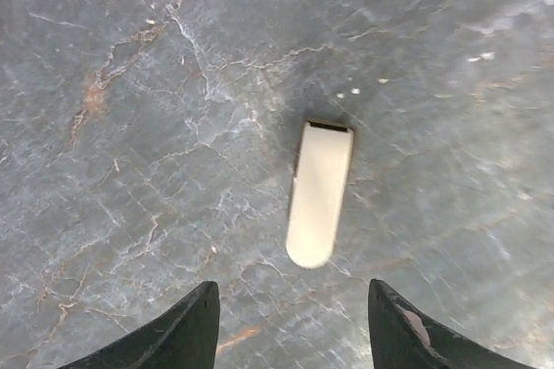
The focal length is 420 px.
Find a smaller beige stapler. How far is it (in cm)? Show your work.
Position in the image: (318, 186)
Endpoints: (304, 266), (330, 125)
Size in pixels = √((330 − 304)² + (266 − 125)²) = 143 px
Physical size ≈ 6.5 cm
Depth = focal length × physical size ÷ size in pixels = 420 × 6.5 ÷ 143 = 19.1 cm
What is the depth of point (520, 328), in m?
0.26
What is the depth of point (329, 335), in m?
0.28
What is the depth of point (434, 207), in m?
0.23
